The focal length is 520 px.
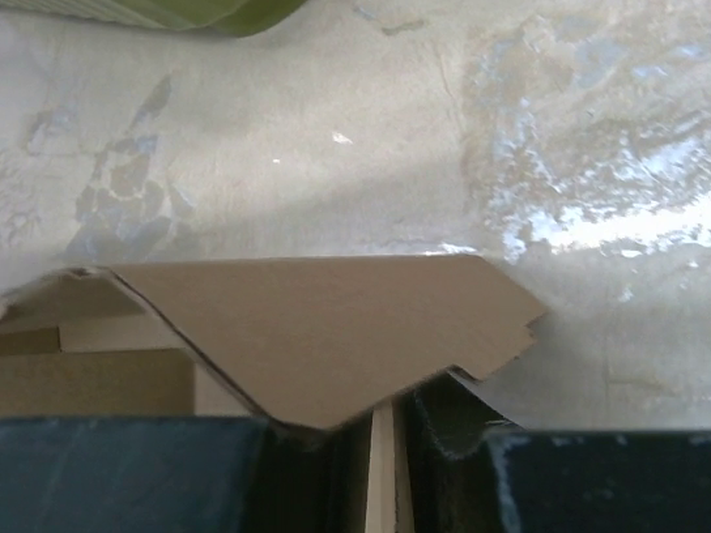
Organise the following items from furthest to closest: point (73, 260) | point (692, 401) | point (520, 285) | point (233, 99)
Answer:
point (73, 260) → point (233, 99) → point (520, 285) → point (692, 401)

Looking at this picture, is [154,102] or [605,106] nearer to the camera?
[605,106]

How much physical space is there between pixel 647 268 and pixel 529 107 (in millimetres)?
63

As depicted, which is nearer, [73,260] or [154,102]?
[154,102]

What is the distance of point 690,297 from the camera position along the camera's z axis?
13.8 cm

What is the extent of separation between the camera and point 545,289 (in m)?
0.158

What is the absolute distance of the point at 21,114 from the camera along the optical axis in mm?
314

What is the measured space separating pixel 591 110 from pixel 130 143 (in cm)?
21.5

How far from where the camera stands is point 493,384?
0.165 m

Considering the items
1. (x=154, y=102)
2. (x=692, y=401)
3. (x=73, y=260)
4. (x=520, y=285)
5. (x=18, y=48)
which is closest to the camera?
(x=692, y=401)

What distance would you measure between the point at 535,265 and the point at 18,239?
0.959ft

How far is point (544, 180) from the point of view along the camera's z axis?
0.160m

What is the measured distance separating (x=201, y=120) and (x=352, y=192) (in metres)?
0.089

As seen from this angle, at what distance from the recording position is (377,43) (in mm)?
194

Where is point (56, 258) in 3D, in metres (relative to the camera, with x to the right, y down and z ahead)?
(-0.163, -0.005, 0.288)

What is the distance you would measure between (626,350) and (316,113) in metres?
0.141

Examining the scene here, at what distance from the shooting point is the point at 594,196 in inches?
6.01

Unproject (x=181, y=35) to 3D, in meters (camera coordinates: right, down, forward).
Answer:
(-0.083, -0.110, 0.249)

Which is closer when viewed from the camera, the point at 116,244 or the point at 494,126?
the point at 494,126

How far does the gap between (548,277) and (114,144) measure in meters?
0.224

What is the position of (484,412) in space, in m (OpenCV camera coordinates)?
(0.021, 0.024, 0.082)

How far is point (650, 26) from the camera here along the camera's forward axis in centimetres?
14.8

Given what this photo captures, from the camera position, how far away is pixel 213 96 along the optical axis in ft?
0.772
